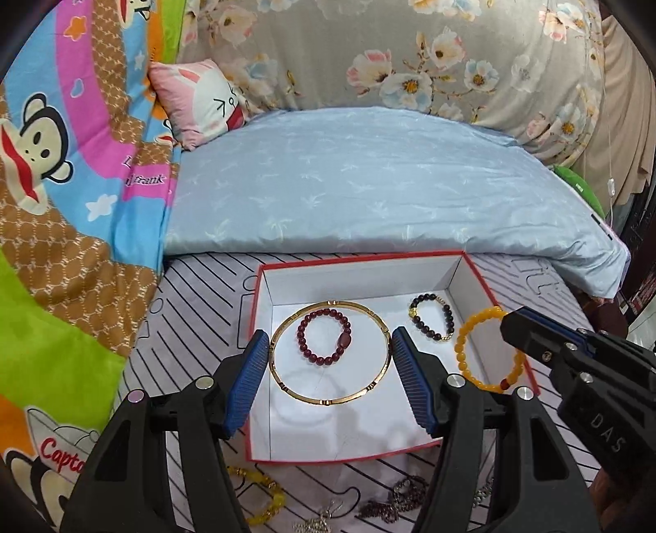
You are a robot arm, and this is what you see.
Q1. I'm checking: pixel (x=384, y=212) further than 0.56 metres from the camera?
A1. no

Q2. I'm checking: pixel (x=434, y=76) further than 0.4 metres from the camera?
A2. yes

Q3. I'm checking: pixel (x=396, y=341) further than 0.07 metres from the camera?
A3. yes

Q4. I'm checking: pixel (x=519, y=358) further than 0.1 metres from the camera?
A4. yes

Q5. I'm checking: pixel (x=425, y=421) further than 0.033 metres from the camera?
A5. yes

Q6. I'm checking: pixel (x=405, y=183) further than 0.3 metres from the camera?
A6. yes

